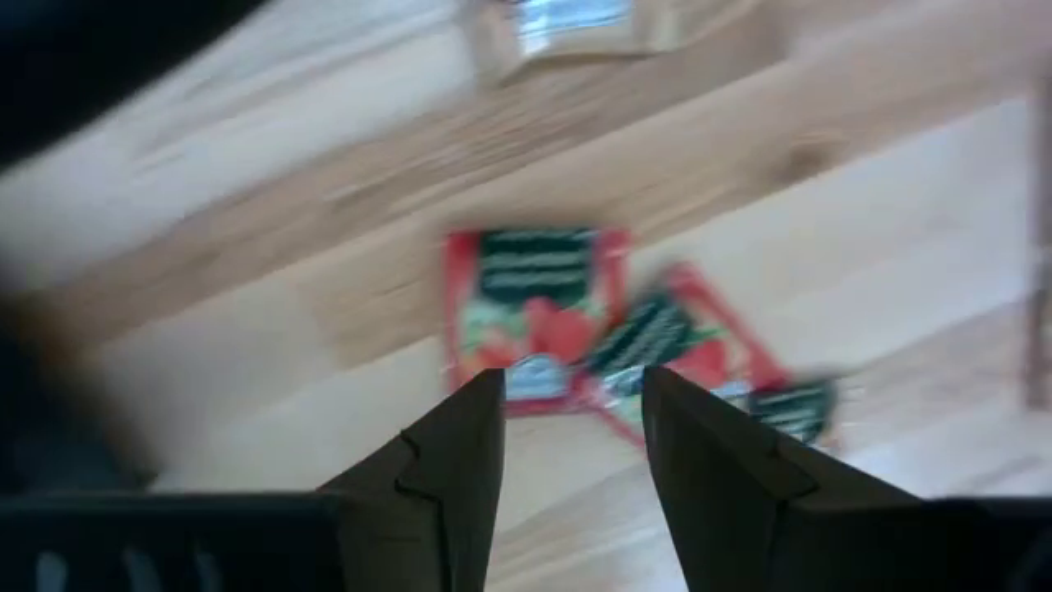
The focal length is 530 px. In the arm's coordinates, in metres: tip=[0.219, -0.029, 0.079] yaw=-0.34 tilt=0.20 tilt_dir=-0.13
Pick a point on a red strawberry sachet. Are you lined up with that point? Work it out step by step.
Red strawberry sachet: pixel (535, 278)
Spot straight below the gripper: (509, 279)
Gap right in the picture ≈ 0.010 m
Gap up in the picture ≈ -0.001 m
Picture right, in the arm's axes = (cos(yaw), sin(yaw)) = (cos(-0.34), sin(-0.34)) = (0.943, -0.333)
Picture up, in the arm's axes = (-sin(yaw), cos(yaw)) = (0.333, 0.943)
Move = gap right × picture right + gap up × picture up = 0.010 × (0.943, -0.333) + (-0.001) × (0.333, 0.943) = (0.009, -0.004) m
New position = tip + move = (0.219, -0.029) + (0.009, -0.004) = (0.228, -0.033) m
Distance to move = √(0.009² + (-0.004)²) = 0.010 m
Lined up (within 0.02 m)? 0.010 < 0.02, so yes
